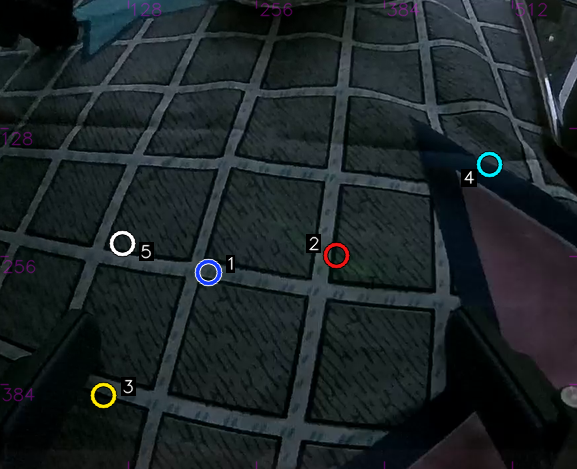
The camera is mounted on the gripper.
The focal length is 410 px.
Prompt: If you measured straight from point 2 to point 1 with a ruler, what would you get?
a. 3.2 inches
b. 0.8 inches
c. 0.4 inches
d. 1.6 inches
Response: d

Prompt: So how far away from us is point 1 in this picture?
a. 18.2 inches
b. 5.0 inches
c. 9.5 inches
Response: b

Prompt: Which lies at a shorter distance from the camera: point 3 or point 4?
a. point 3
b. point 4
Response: a

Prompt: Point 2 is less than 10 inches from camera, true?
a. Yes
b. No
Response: a

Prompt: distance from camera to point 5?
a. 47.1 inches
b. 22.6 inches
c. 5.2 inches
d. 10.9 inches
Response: c

